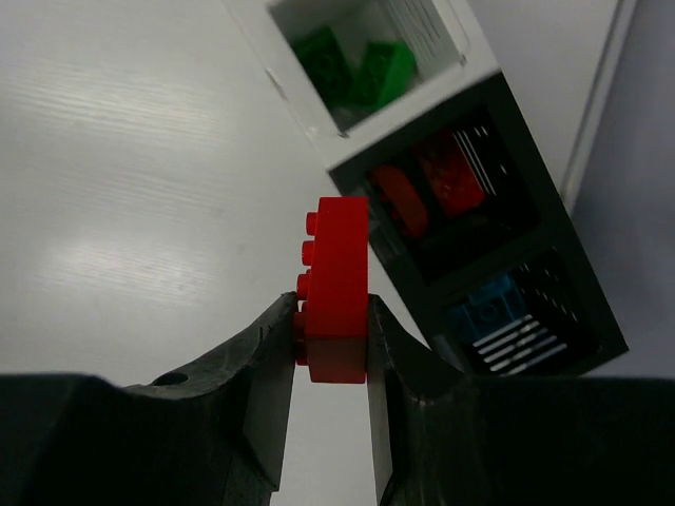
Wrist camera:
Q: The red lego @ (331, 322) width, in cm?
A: 2.4 cm
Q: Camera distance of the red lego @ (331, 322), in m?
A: 0.132 m
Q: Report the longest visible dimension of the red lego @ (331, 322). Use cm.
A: 7.0 cm
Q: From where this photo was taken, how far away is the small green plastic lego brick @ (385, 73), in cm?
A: 28.6 cm
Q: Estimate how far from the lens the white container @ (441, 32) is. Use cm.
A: 22.0 cm
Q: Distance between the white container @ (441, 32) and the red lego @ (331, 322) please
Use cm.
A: 17.4 cm
